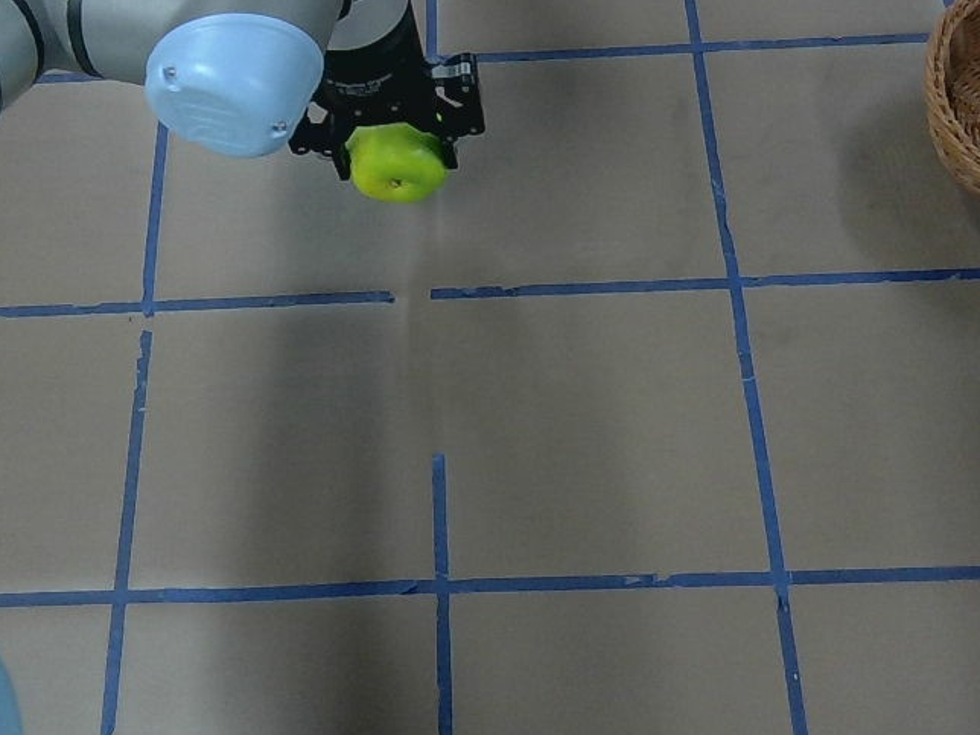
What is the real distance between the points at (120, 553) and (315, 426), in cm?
17.5
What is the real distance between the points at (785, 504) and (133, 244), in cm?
57.4
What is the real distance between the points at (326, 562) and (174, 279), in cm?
27.7
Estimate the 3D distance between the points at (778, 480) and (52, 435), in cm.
56.9
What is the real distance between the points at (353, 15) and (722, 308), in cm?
41.7
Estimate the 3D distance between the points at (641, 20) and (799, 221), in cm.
24.3
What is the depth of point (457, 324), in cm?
86.9
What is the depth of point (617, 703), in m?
0.745
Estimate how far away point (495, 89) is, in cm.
96.2
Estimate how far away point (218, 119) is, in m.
0.509
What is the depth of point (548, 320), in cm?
86.9
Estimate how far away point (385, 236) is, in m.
0.907
